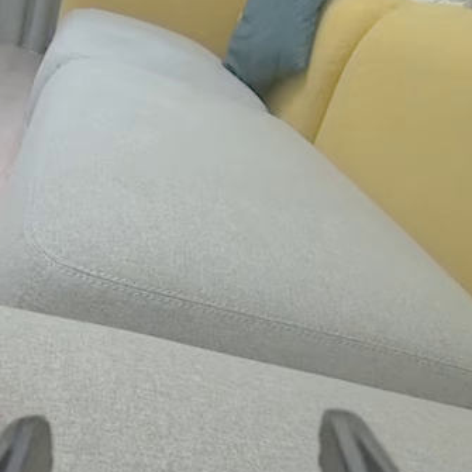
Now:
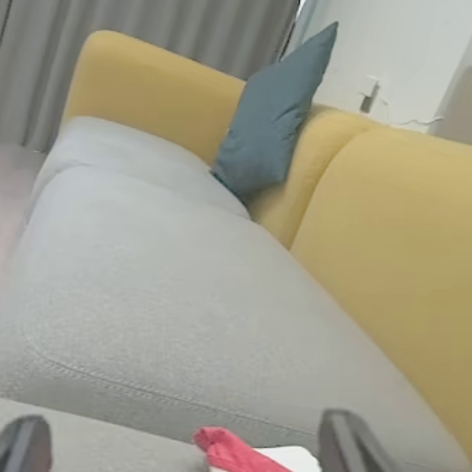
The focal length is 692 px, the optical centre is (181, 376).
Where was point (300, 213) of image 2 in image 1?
[324, 104]
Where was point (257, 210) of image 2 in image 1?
[275, 103]
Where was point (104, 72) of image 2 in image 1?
out of view
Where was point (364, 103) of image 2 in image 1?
out of view
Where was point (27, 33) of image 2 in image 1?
out of view
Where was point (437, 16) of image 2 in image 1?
out of view
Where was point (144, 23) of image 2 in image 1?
out of view
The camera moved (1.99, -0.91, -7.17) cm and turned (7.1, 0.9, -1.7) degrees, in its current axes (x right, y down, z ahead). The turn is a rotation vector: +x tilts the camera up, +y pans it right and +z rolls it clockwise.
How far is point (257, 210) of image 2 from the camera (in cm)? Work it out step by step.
Match in image 1: (275, 103)
Lens distortion: small
With the camera's turn undone = (275, 103) rotated by (-7.1, -0.9, 1.7) degrees = (267, 201)
Shift in x = 267 - 257 = 10 px
Pixels from centre = 267 - 181 = 86 px
Depth = (focal length * move right - pixels from centre * move ahead) / shift = (692 * 1.99 - 86 * (-7.17)) / 10 = (1377.08 - (-616.62)) / 10 = 1993.7 / 10 = 199.4 cm
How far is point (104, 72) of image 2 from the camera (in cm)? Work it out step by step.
Match in image 1: out of view, so can't triangulate
Depth: about 271.9 cm
